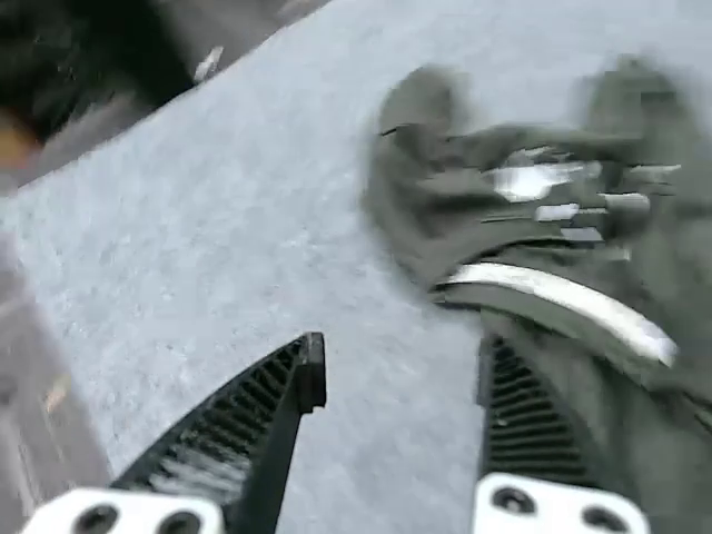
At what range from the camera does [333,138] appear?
0.36 m

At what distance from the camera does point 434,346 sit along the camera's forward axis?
0.882 feet

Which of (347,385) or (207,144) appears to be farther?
(207,144)

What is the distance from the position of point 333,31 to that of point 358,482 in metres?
0.33

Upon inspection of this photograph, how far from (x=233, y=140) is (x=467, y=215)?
19.1 centimetres

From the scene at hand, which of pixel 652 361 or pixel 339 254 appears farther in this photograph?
pixel 339 254

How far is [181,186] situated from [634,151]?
0.30m

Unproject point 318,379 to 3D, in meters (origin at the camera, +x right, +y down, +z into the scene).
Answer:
(-0.005, 0.027, 0.116)

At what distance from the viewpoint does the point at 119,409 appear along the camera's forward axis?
1.001ft

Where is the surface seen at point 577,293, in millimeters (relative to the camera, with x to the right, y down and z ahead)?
(116, 15, 249)

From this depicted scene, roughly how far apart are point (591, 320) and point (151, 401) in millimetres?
243

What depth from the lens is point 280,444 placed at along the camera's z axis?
0.330ft

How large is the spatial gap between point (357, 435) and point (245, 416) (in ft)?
0.58

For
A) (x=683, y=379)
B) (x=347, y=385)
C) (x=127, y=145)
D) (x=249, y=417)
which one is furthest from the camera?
(x=127, y=145)

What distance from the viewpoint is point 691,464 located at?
211mm

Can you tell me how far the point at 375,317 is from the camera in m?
0.29

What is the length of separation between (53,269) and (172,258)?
10.1cm

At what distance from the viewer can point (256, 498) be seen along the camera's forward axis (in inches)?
3.28

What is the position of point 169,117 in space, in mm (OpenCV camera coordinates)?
(-141, -118, 416)

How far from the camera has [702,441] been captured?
213 mm

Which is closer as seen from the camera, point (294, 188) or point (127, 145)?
point (294, 188)

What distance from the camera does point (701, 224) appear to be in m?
0.25

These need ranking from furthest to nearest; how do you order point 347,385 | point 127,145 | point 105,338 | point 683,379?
point 127,145 → point 105,338 → point 347,385 → point 683,379
